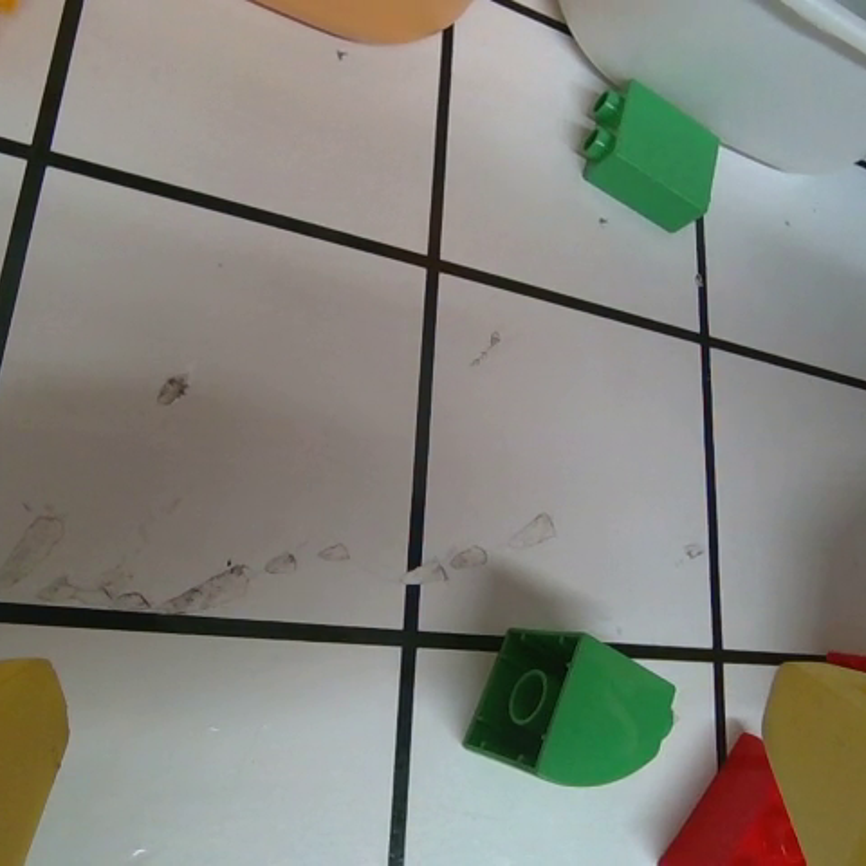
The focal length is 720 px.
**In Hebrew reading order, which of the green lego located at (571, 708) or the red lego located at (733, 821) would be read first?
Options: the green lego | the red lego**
the red lego

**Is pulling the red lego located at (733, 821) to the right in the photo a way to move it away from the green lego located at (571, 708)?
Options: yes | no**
yes

